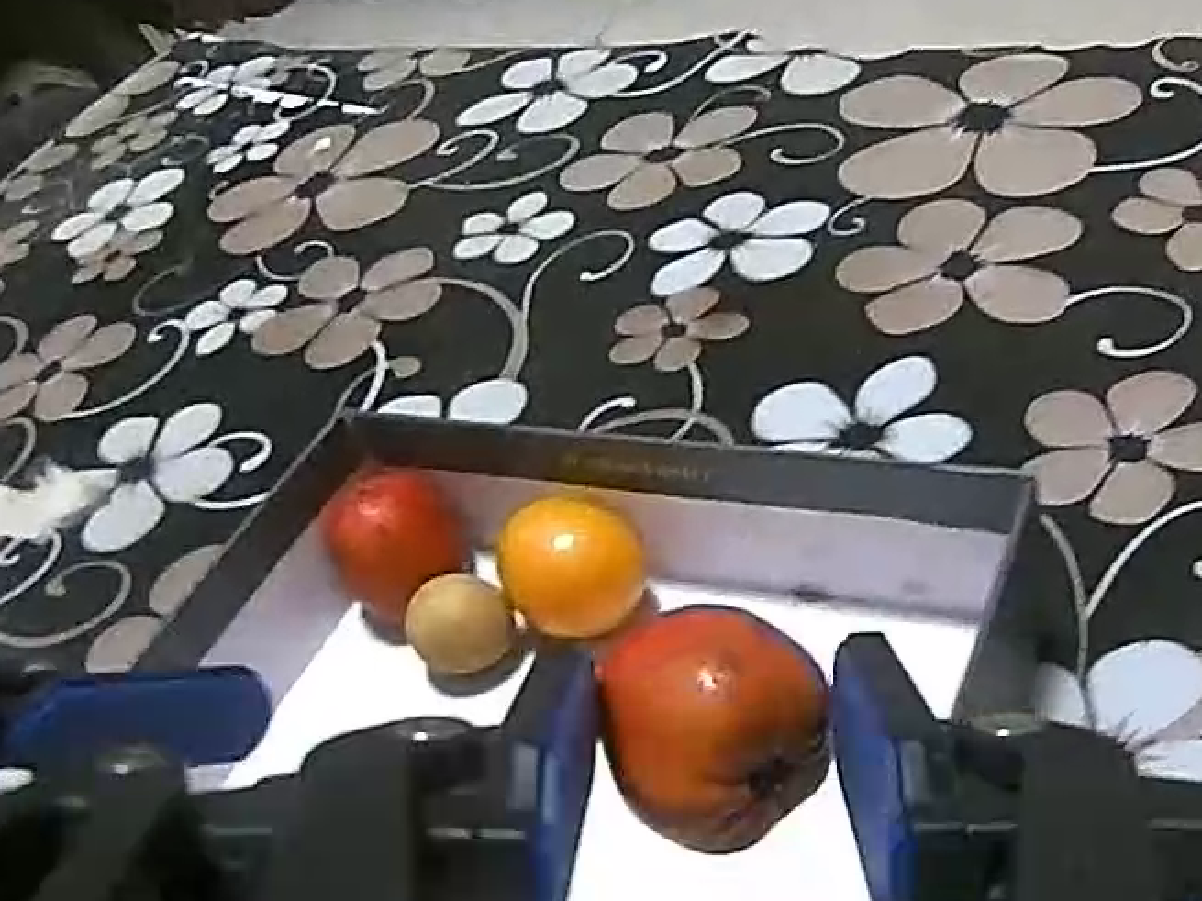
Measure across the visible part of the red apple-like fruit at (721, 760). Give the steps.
True size ≈ 2.7 cm
Endpoints: (702, 606), (733, 852)
Size in the image = √((733 − 702)² + (852 − 606)²) = 248 px
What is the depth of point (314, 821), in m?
0.08
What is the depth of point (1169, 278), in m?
0.36
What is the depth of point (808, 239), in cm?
42.3
